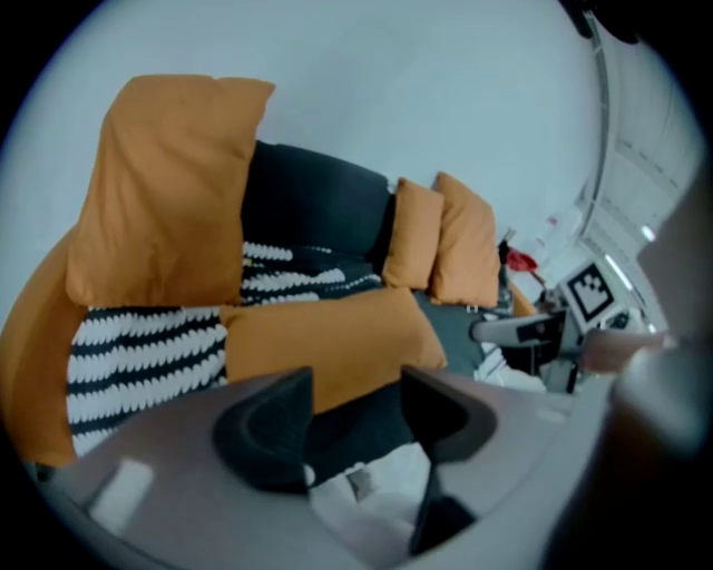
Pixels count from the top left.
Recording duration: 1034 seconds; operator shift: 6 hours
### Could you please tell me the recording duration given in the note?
The recording duration given is 1034 seconds.

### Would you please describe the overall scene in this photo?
A fisheye view from a gripper shows a dark sofa against a pale wall, with several orange cushions and a black and white striped textile on it. The gripper's dark fingers are at the bottom of the view. On the right there is a cluttered area with a black and white square marker and a ceiling with lights.

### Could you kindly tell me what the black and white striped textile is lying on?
The striped textile is lying on the dark sofa.

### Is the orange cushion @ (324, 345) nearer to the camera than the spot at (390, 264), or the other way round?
the orange cushion @ (324, 345)

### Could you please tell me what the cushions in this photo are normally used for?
Resting or leaning on comfortably

